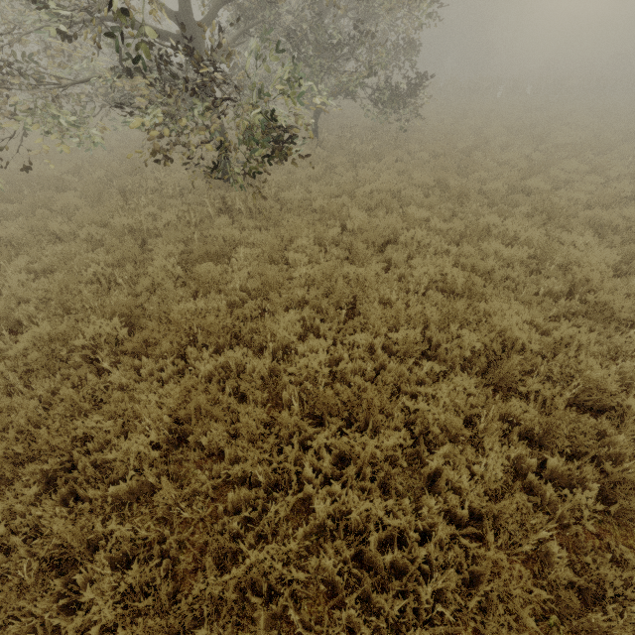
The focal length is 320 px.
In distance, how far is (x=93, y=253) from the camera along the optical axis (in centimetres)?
721

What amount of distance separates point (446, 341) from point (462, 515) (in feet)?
8.56

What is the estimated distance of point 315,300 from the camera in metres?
5.75

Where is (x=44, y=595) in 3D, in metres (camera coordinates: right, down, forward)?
(-2.33, 2.37, 2.71)

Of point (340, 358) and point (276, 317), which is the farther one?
point (276, 317)

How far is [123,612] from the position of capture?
2.49 m

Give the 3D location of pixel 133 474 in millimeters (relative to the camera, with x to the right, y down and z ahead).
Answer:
(-2101, 1796, 3625)

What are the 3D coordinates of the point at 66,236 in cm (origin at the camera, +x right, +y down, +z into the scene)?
(-633, -204, 802)

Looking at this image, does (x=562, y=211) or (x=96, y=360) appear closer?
(x=96, y=360)

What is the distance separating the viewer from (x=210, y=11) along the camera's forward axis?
27.2ft

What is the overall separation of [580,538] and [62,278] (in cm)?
819

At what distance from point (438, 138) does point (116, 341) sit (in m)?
16.4

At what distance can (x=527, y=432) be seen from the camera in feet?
13.1

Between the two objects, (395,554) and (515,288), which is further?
(515,288)

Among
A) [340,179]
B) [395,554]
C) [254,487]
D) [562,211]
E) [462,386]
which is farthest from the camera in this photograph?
[340,179]

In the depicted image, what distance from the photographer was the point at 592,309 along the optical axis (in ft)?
18.1

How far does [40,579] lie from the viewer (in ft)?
8.32

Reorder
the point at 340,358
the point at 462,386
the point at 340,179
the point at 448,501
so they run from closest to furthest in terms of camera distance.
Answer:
the point at 448,501
the point at 462,386
the point at 340,358
the point at 340,179

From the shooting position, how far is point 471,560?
2.98m

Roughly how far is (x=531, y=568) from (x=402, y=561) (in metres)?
1.29

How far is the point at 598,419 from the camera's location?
12.9 ft

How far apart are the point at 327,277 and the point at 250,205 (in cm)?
372
